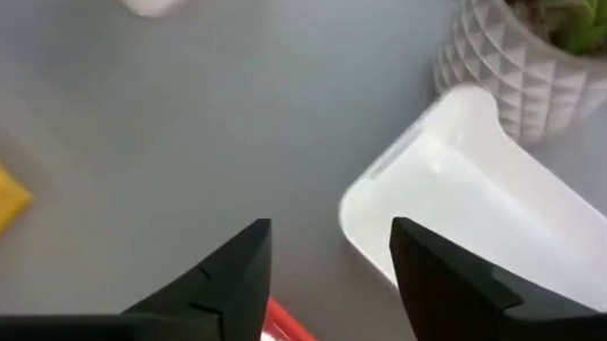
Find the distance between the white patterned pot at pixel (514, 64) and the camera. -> ~244mm
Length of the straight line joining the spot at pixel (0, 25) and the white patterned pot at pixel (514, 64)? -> ~487mm
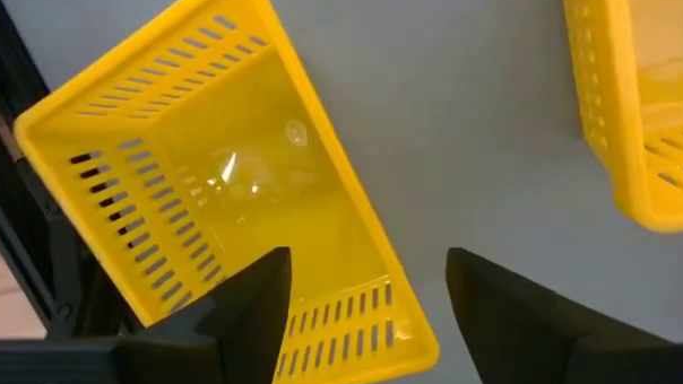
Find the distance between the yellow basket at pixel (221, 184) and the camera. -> ~236mm
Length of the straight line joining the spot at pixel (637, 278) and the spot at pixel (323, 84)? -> ~210mm
